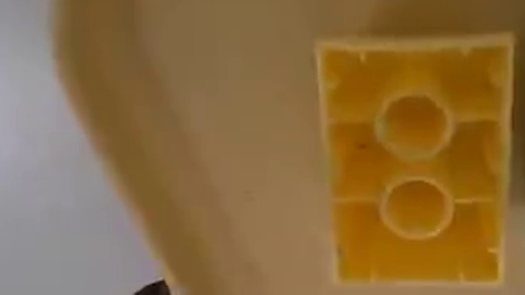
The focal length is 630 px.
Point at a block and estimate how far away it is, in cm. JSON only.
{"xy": [416, 108], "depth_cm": 10.7}
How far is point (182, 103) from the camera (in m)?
0.139
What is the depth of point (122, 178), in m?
0.142
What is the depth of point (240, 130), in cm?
14.0
